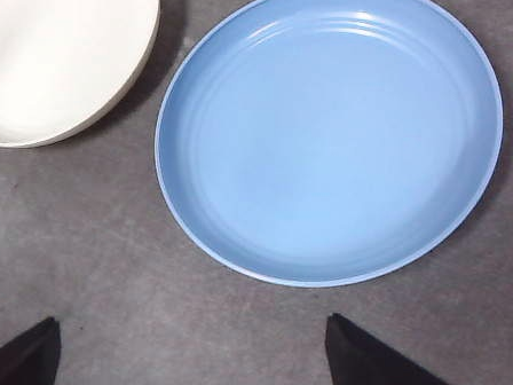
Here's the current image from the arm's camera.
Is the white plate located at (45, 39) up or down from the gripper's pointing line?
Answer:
up
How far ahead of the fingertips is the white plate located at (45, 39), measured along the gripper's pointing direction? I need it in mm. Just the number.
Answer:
348
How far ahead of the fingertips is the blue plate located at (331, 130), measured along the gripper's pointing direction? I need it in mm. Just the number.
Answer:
217
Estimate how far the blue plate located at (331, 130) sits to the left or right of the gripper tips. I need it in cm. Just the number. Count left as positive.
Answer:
-8.7
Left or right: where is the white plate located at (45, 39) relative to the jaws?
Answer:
left
